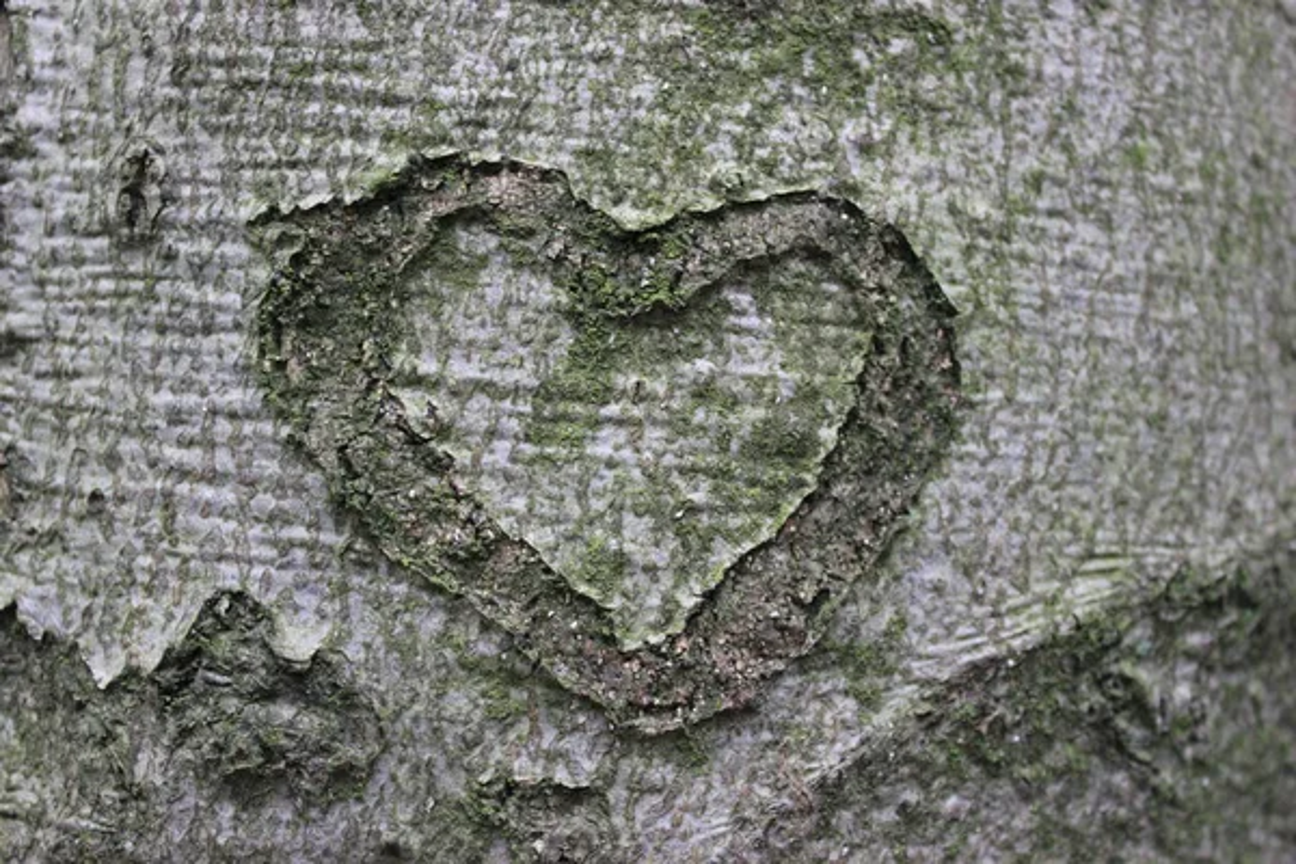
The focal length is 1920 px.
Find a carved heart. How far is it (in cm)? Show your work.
Position in the image: (616, 411)
Edge pixels: (260, 320), (914, 489)
Apparent size = √((914 − 260)² + (489 − 320)²) = 675 px
True size ≈ 14.5 cm
Distance from the camera = focal length × true size / apparent size = 1920 × 14.5 / 675 = 41.2 cm
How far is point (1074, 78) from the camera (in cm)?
44.2
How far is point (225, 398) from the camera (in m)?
0.414
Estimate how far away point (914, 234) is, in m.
0.425
